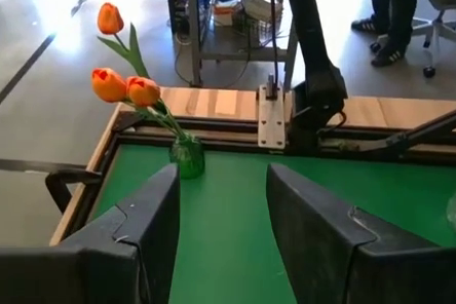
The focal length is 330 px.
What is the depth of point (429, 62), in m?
2.245
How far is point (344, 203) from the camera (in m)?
0.076
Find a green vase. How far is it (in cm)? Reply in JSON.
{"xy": [185, 151], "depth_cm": 58.0}
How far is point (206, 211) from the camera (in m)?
0.555
